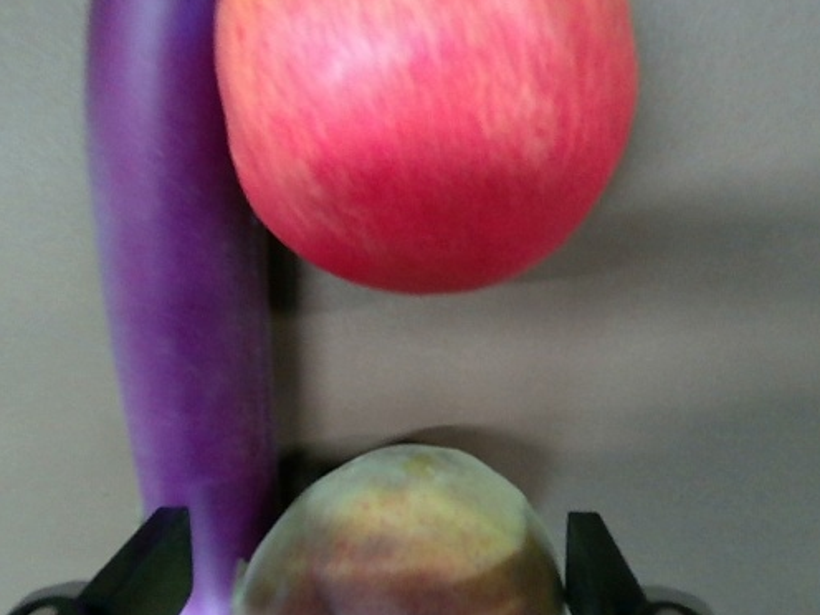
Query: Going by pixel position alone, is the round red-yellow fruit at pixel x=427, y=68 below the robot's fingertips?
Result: No.
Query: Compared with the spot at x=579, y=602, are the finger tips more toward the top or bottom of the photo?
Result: The finger tips are closer to the top edge than the spot at x=579, y=602.
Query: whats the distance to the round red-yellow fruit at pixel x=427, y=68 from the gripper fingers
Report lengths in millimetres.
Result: Around 119 millimetres to the round red-yellow fruit at pixel x=427, y=68.
